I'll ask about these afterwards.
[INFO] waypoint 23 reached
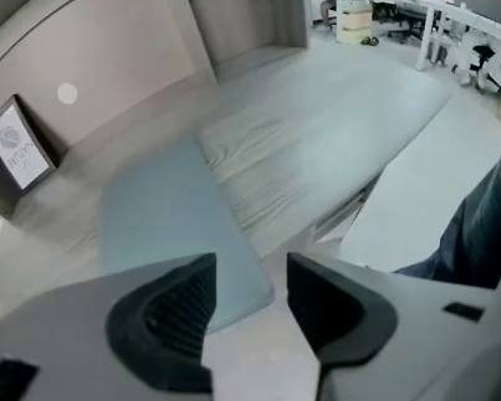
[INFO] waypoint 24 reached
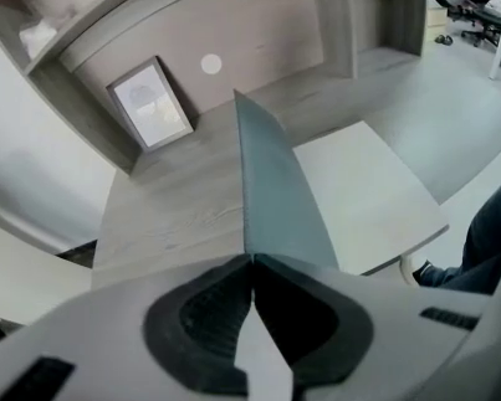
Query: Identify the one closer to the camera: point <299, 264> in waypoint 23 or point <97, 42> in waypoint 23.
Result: Point <299, 264> in waypoint 23.
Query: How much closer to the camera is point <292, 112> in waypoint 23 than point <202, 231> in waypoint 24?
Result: 0.062 m.
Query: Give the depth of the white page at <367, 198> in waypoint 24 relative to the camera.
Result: 0.230 m.
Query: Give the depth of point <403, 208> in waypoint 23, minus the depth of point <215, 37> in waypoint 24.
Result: 0.529 m.
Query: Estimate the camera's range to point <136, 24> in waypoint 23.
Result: 0.249 m.
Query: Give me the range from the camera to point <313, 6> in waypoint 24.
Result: 0.290 m.
